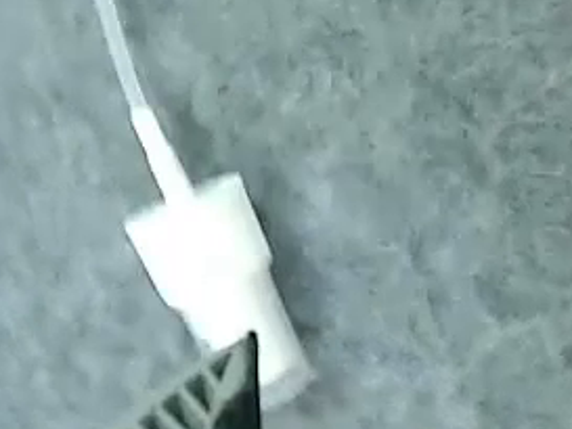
I'd like to know the distance between the spot at (286, 231) and the spot at (116, 61).
Options: 7.7 centimeters | 4.4 centimeters
4.4 centimeters
Depth estimate for the spot at (258, 65), please.
Options: 17.7 centimeters | 12.6 centimeters | 8.9 centimeters
17.7 centimeters
Tell me if the spot at (95, 218) is nearer to the camera than 10 centimeters.
Options: No | Yes
No
I need the actual distance from the spot at (258, 65) to the spot at (95, 218), not the on-screen one.
Options: 2.1 centimeters | 4.3 centimeters
4.3 centimeters
The spot at (34, 193) is how far from the camera?
Options: 2.3 centimeters | 9.3 centimeters | 18.5 centimeters | 4.6 centimeters
18.5 centimeters
What's the 3D distance the spot at (84, 235) to the spot at (485, 302)?
Options: 5.2 centimeters | 7.8 centimeters
7.8 centimeters
Where along the depth axis is the spot at (286, 231), counting from the camera?
Options: 10.1 centimeters | 18.1 centimeters
18.1 centimeters
